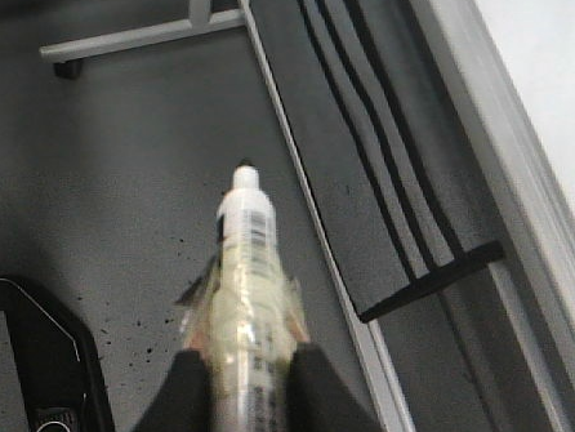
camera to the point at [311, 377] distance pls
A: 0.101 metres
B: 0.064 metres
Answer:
A
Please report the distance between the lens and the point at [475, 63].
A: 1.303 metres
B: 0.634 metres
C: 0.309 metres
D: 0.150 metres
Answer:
C
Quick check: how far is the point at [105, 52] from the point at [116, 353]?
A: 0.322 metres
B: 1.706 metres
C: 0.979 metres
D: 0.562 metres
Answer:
D
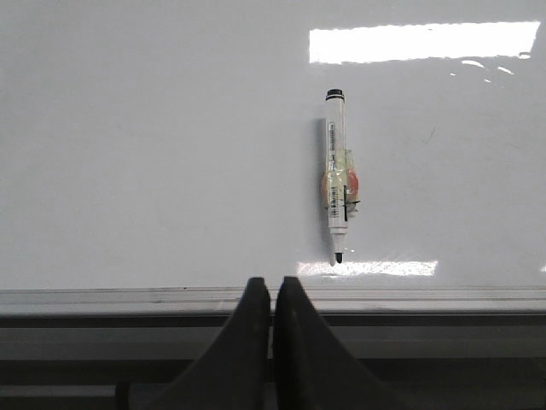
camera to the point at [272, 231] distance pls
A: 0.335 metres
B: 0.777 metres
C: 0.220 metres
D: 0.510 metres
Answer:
A
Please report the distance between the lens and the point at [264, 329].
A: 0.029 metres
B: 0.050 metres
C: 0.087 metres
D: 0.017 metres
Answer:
C
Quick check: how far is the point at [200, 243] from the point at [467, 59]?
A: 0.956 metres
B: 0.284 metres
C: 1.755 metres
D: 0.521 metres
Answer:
B
